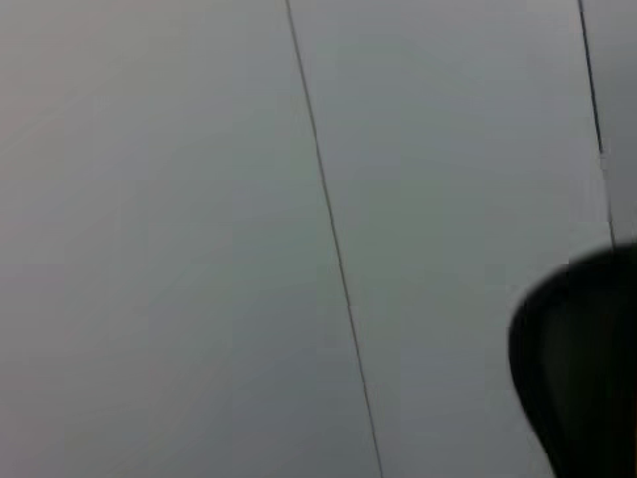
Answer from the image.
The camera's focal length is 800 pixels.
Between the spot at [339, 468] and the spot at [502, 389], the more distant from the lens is the spot at [502, 389].
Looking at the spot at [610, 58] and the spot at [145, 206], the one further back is the spot at [610, 58].
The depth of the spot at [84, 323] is 39.1 cm.
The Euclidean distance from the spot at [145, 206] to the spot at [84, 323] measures 6.9 cm.
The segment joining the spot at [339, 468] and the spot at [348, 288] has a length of 11.4 cm.
